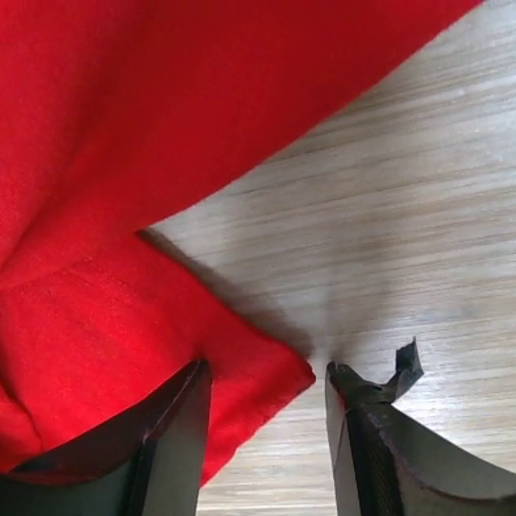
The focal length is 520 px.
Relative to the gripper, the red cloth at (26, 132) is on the left.
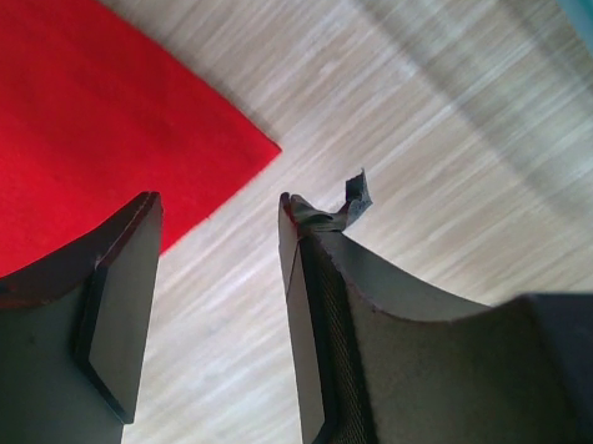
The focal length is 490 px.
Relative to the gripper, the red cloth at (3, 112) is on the left.
